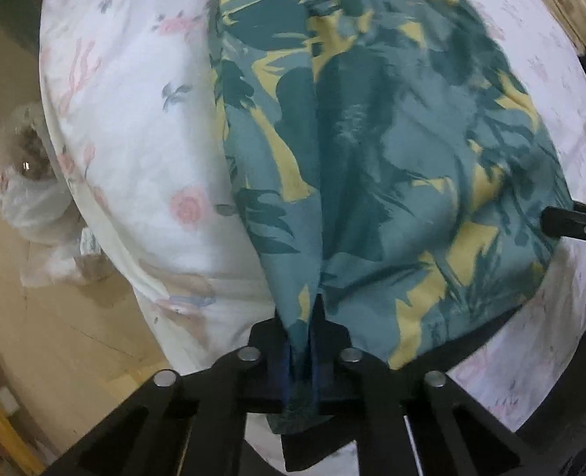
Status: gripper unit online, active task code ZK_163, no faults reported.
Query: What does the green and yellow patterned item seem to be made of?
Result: It seems to be made of soft woven fabric.
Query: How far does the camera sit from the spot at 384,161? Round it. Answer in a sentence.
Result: The distance between the lens and the spot at 384,161 is 14 centimeters.
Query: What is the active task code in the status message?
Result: ZK_163
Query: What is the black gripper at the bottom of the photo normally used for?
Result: It is used for grasping and holding objects.
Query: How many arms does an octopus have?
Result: An octopus has eight arms.
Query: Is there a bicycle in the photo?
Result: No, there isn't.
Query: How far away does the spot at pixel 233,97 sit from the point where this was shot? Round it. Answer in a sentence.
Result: The estimated depth of the spot at pixel 233,97 from the camera is 11 centimeters.
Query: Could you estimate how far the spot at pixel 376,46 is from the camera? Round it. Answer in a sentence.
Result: From the lens, the spot at pixel 376,46 is about 14 centimeters away.
